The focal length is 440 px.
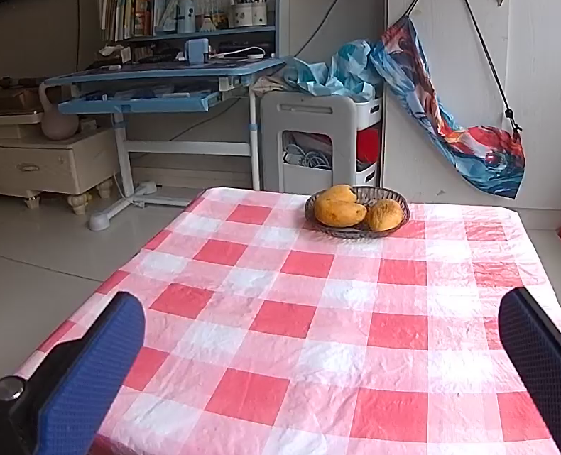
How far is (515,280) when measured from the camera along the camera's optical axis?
450mm

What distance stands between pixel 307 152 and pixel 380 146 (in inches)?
9.80

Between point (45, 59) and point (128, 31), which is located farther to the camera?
point (45, 59)

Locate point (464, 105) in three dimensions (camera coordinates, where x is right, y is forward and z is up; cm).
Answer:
(58.5, 127.0, 38.3)

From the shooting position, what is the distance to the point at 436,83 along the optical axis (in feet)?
4.152

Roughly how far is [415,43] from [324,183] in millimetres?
550

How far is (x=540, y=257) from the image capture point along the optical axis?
1.251 m

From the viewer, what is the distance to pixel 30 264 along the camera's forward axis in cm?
135.0

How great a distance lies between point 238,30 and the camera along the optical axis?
1471mm

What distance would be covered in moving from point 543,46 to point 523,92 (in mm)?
172

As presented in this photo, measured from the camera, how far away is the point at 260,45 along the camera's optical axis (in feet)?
4.920

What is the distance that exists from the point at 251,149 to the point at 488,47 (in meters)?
0.886

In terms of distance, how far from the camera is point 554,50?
1.124 meters

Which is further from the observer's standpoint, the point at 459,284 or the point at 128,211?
the point at 128,211

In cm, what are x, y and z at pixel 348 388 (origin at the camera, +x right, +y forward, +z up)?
(5.3, 33.8, -13.3)

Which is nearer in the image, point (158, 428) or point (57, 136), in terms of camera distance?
point (158, 428)

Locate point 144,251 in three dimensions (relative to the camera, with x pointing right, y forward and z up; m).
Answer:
(-0.176, 0.549, -0.034)

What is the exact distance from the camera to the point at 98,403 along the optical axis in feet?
0.290

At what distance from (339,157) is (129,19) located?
99.5 cm

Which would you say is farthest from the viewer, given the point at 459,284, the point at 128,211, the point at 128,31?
the point at 128,211

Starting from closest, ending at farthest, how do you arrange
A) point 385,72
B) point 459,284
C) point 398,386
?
1. point 398,386
2. point 459,284
3. point 385,72

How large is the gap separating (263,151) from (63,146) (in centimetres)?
80.9

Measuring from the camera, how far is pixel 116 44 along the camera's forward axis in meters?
1.555
